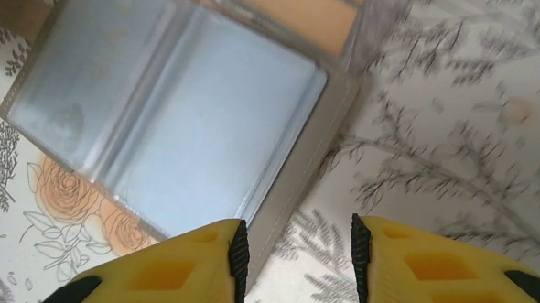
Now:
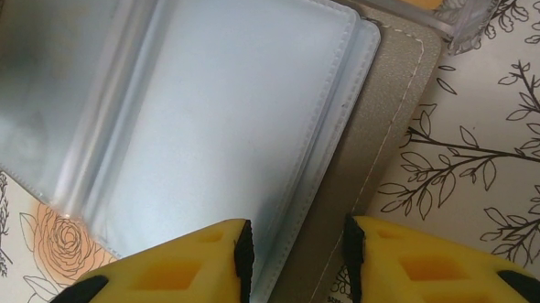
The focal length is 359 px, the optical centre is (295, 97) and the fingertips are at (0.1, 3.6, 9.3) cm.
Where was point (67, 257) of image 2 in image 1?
[65, 197]
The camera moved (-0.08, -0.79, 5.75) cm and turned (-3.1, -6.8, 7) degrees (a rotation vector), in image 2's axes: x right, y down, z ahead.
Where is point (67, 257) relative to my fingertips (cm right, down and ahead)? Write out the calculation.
In image 1: (65, 197)
Lens distortion: small
With the camera's turn undone = (65, 197) rotated by (3.1, 6.8, -7) degrees = (135, 193)
Shift in x = 135 − 67 = 68 px
Pixels from centre = 135 − 295 = -160 px
Depth = (focal length × move right − pixels from centre × move ahead) / shift = (359 × (-0.08) − (-160) × 5.75) / 68 = (-28.72 − (-920)) / 68 = 891.28 / 68 = 13.1 cm
Right of the camera ≈ -8.5 cm
Down from the camera ≈ 5.9 cm
Offset = (right, down, depth) − fingertips = (-8.5, 5.9, 13.1) − (0.1, 3.6, 9.3) = (-8.6, 2.3, 3.8) cm
Would closing now pinch that exact spot? no
